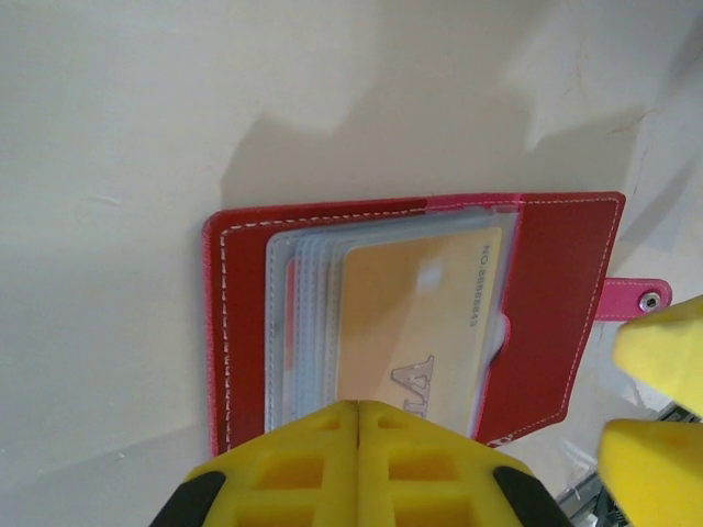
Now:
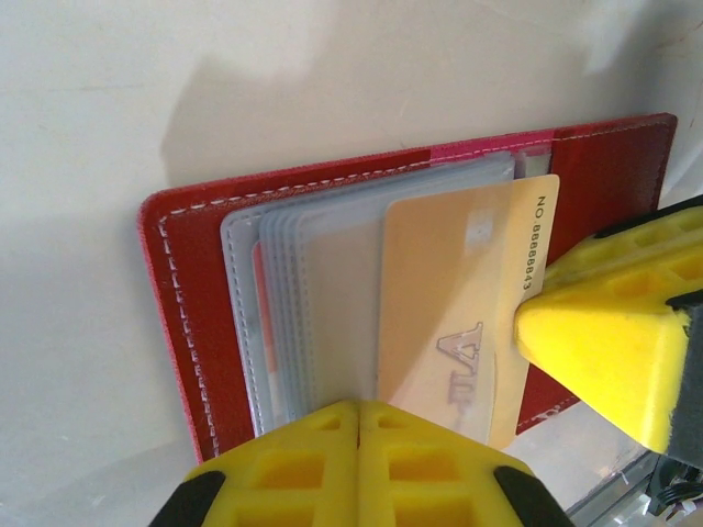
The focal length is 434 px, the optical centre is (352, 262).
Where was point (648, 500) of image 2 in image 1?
[595, 519]
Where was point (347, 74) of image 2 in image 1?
[402, 142]
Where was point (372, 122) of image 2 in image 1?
[414, 177]
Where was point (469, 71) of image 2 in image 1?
[480, 145]
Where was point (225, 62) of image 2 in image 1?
[327, 130]
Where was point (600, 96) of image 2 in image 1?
[568, 167]
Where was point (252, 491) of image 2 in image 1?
on the gripper
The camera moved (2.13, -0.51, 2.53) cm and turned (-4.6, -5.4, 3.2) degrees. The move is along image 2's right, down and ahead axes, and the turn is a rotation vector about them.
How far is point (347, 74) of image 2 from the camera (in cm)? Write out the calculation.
Match in image 1: (402, 142)
Lens distortion: small
Corrected for the turn = (402, 142) rotated by (4.6, 5.4, -3.2) degrees = (438, 97)
Parallax in x = 438 − 347 = 91 px
Pixels from centre = 438 − 352 = 86 px
Depth = (focal length × move right − pixels from centre × move ahead) / parallax = (434 × 2.13 − 86 × 2.53) / 91 = (924.42 − 217.58) / 91 = 706.84 / 91 = 7.8 cm
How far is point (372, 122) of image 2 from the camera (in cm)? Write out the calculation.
Match in image 1: (414, 177)
Lens distortion: small
Corrected for the turn = (414, 177) rotated by (4.6, 5.4, -3.2) degrees = (452, 134)
Parallax in x = 452 − 372 = 80 px
Pixels from centre = 452 − 352 = 100 px
Depth = (focal length × move right − pixels from centre × move ahead) / parallax = (434 × 2.13 − 100 × 2.53) / 80 = (924.42 − 253) / 80 = 671.42 / 80 = 8.4 cm
